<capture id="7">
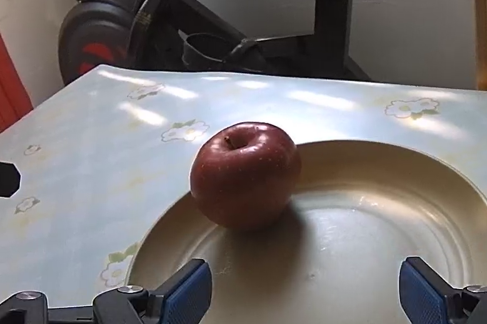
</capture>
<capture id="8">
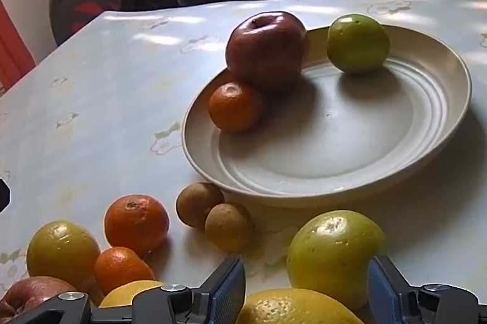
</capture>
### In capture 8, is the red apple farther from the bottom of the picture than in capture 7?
yes

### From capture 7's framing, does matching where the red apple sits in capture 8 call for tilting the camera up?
no

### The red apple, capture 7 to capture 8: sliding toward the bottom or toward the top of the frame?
toward the top

